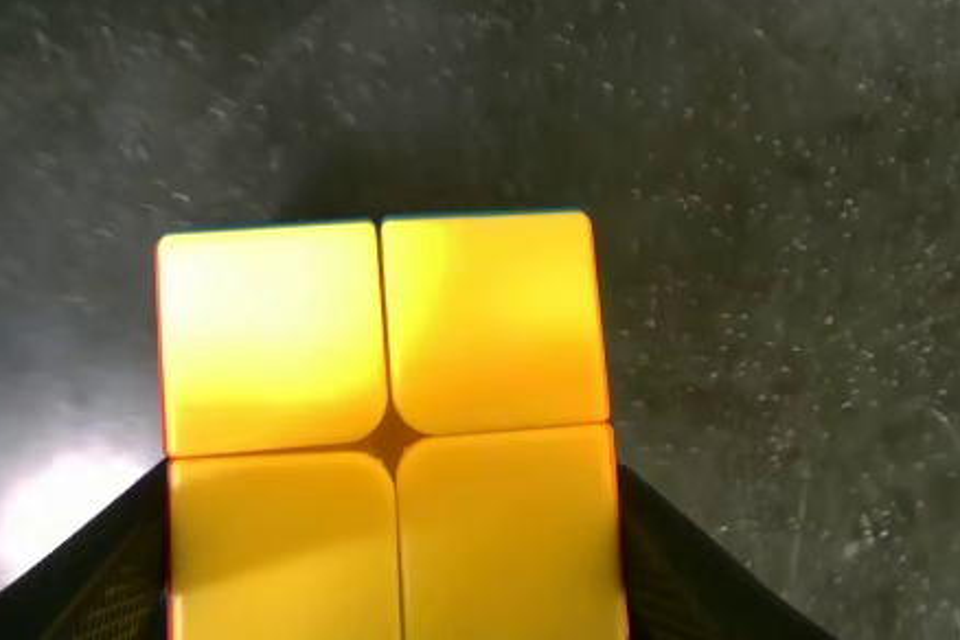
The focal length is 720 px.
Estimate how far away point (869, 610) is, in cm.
14.4
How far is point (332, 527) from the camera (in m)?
0.08
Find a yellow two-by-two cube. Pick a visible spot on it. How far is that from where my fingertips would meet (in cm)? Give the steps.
Where the fingertips would meet: pixel (401, 472), depth ≈ 9.9 cm
Yellow two-by-two cube: pixel (356, 334), depth ≈ 8.4 cm
Ahead = object depth − fingertip depth = 8.4 − 9.9 = -1.5 cm
Right of the fingertips ≈ -0.5 cm
Down from the fingertips ≈ -2.1 cm
Total distance = √(ahead² + right² + down²) = √((-1.5)² + (-0.5)² + (-2.1)²) = 2.6 cm
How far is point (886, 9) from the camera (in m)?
0.15
